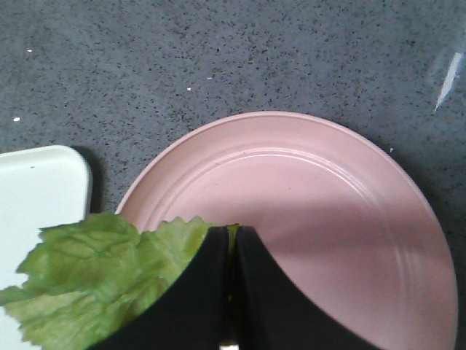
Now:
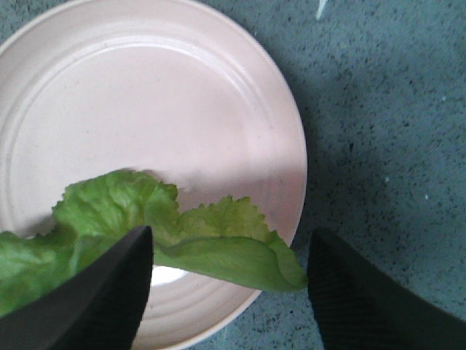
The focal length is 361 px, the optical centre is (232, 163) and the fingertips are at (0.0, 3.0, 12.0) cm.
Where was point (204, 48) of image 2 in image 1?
[338, 163]
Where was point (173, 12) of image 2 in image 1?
[310, 130]
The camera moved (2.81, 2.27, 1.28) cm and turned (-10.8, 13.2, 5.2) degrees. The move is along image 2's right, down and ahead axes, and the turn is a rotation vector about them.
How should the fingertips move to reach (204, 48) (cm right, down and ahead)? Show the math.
Same point in image 1: (338, 163)
Lens distortion: small
With the camera's turn undone = (338, 163) rotated by (10.8, -13.2, -5.2) degrees = (250, 90)
Parallax in x = 250 - 204 = 46 px
Pixels from centre = 250 - 232 = 18 px
Depth = (focal length * move right - pixels from centre * move ahead) / parallax = (361 * 2.81 - 18 * 1.28) / 46 = (1014.41 - 23.04) / 46 = 991.37 / 46 = 21.6 cm
Right of the camera = (x - centre x) * depth / focal length = (204 - 232) * 21.6 / 361 = -1.7 cm
Down from the camera = (y - centre y) * depth / focal length = (48 - 163) * 21.6 / 361 = -6.9 cm
Offset = (right, down, depth) - fingertips = (-1.7, -6.9, 21.6) - (0.0, 3.0, 12.0) = (-1.7, -9.9, 9.6) cm
Between the fingers? no
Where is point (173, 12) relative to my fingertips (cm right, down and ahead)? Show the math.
Same point in image 1: (310, 130)
Lens distortion: small
With the camera's turn undone = (310, 130) rotated by (10.8, -13.2, -5.2) degrees = (220, 57)
Parallax in x = 220 - 173 = 47 px
Pixels from centre = 220 - 232 = -12 px
Depth = (focal length * move right - pixels from centre * move ahead) / parallax = (361 * 2.81 - (-12) * 1.28) / 47 = (1014.41 - (-15.36)) / 47 = 1029.77 / 47 = 21.9 cm
Right of the camera = (x - centre x) * depth / focal length = (173 - 232) * 21.9 / 361 = -3.6 cm
Down from the camera = (y - centre y) * depth / focal length = (12 - 163) * 21.9 / 361 = -9.2 cm
Offset = (right, down, depth) - fingertips = (-3.6, -9.2, 21.9) - (0.0, 3.0, 12.0) = (-3.6, -12.2, 9.9) cm
Between the fingers? no
